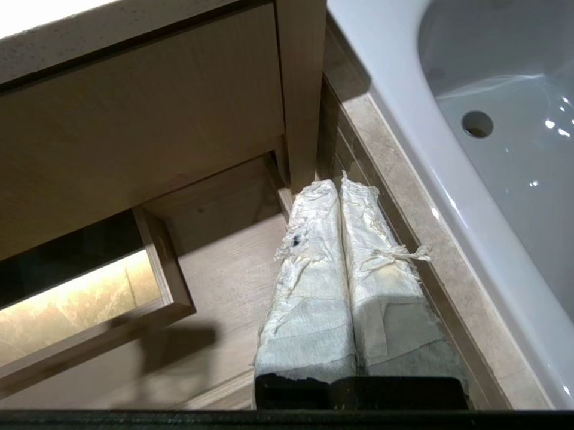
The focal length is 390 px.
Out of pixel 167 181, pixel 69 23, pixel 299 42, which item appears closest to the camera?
pixel 69 23

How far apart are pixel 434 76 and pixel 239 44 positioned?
22.45 inches

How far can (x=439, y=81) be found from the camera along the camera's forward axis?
83.6 centimetres

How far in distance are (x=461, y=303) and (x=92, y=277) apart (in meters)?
0.746

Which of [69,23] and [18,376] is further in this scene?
[18,376]

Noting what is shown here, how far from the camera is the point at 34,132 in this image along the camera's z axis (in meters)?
0.404

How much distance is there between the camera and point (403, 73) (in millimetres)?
513

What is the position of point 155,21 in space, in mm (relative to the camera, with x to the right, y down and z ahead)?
(-113, -167, 331)

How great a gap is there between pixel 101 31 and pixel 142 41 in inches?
1.85

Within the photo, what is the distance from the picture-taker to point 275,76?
488mm

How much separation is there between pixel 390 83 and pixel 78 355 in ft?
2.409

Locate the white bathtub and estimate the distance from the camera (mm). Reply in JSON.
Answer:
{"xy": [547, 180], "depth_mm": 815}

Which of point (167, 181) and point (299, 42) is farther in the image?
point (167, 181)

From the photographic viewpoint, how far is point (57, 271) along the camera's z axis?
2.763 feet

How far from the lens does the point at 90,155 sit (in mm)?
479

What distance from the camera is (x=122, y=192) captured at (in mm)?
597

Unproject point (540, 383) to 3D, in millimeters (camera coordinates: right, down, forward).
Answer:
(276, 184, 396)

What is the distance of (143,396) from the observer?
72.5cm
